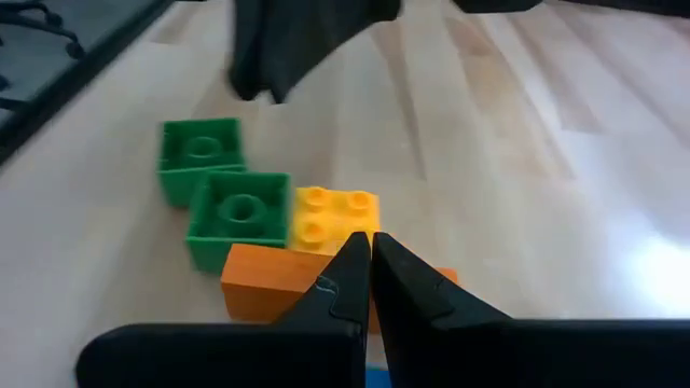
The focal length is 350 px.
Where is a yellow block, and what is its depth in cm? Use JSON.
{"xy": [336, 216], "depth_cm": 11.7}
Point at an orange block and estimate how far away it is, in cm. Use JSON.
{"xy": [270, 282], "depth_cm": 9.8}
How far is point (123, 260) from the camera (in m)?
0.123
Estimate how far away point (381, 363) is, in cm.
11.1
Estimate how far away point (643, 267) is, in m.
0.151
